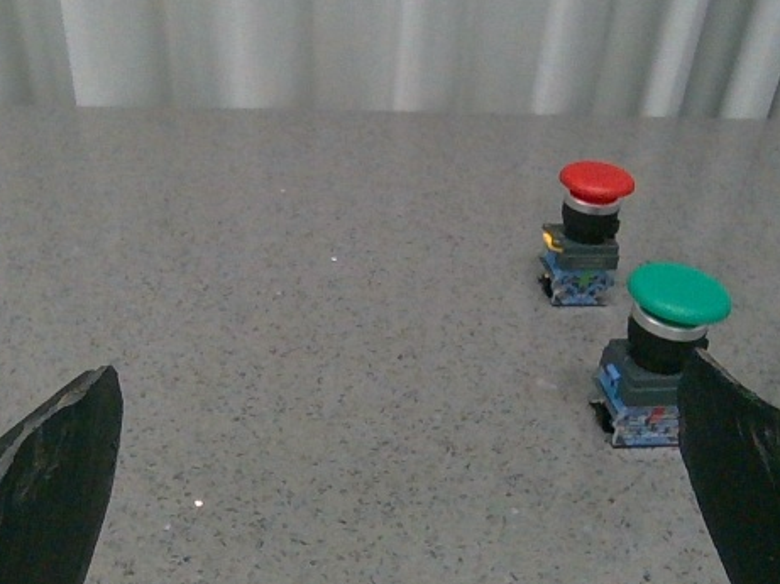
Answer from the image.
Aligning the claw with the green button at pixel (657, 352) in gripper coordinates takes 12.8 centimetres right and 10.9 centimetres down.
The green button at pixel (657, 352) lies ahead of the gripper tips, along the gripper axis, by 13.9 centimetres.
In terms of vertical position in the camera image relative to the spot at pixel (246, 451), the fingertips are further up.
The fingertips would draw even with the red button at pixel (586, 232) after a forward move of 24.5 centimetres.
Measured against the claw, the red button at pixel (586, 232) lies right.
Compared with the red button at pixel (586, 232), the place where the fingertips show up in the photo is lower.
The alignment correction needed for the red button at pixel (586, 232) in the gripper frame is 13.5 centimetres right and 11.2 centimetres down.
